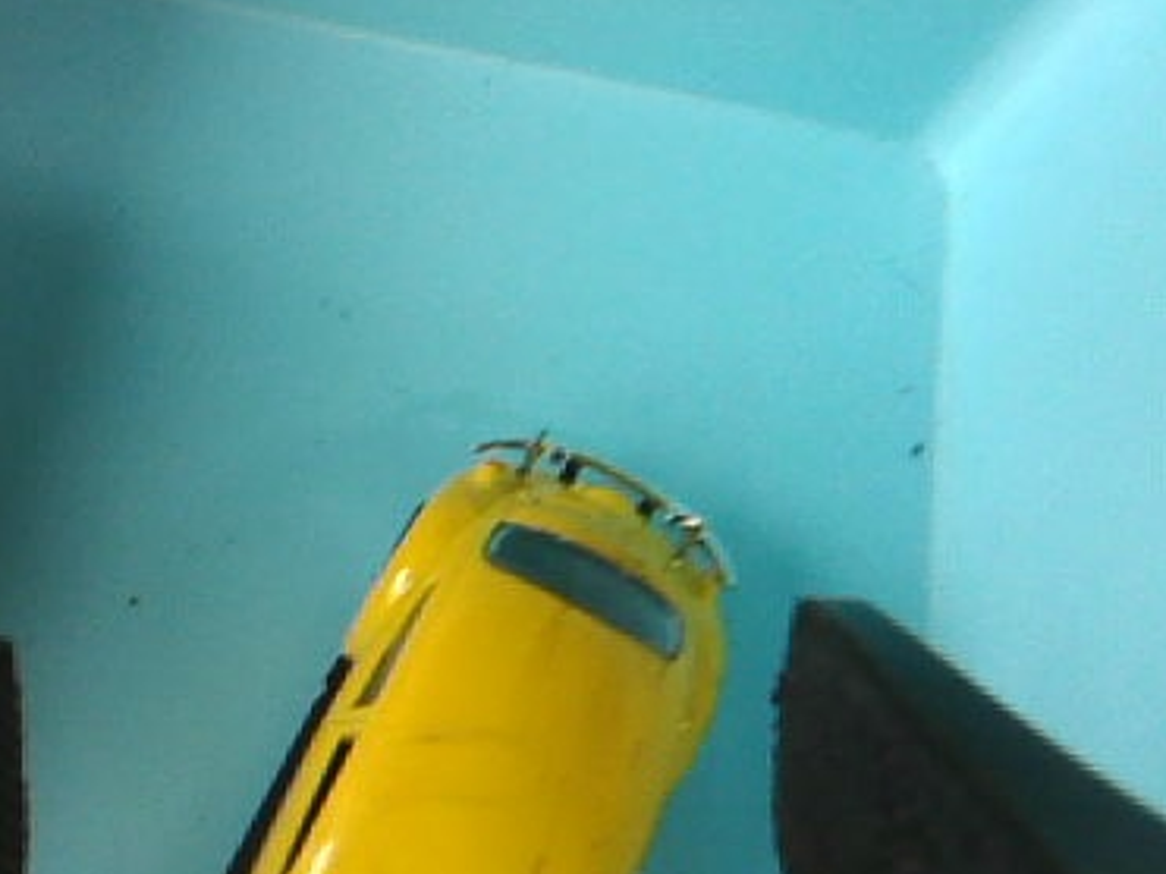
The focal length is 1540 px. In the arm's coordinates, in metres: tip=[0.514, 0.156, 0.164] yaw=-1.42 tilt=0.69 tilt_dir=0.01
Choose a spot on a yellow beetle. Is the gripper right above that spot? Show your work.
Yellow beetle: pixel (488, 806)
Going straight down, the gripper lands at: (342, 800)
Gap right in the picture ≈ 0.017 m
Gap up in the picture ≈ -0.001 m
Picture right, in the arm's axes = (cos(yaw), sin(yaw)) = (cos(-1.42), sin(-1.42)) = (0.150, -0.989)
Picture up, in the arm's axes = (-sin(yaw), cos(yaw)) = (0.989, 0.150)
Move = gap right × picture right + gap up × picture up = 0.017 × (0.150, -0.989) + (-0.001) × (0.989, 0.150) = (0.002, -0.017) m
New position = tip + move = (0.514, 0.156) + (0.002, -0.017) = (0.516, 0.139) m
Length of the move = √(0.002² + (-0.017)²) = 0.017 m
Lined up (within 0.02 m)? 0.017 < 0.02, so yes
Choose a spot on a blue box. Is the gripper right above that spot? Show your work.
Blue box: pixel (161, 205)
Going straight down, the gripper lands at: (342, 800)
Gap right in the picture ≈ -0.029 m
Gap up in the picture ≈ 0.087 m
Picture right, in the arm's axes = (cos(yaw), sin(yaw)) = (cos(-1.42), sin(-1.42)) = (0.150, -0.989)
Picture up, in the arm's axes = (-sin(yaw), cos(yaw)) = (0.989, 0.150)
Move = gap right × picture right + gap up × picture up = -0.029 × (0.150, -0.989) + 0.087 × (0.989, 0.150) = (0.082, 0.042) m
New position = tip + move = (0.514, 0.156) + (0.082, 0.042) = (0.596, 0.198) m
Length of the move = √(0.082² + 0.042²) = 0.092 m
Lined up (within 0.02 m)? 0.092 ≥ 0.02, so no
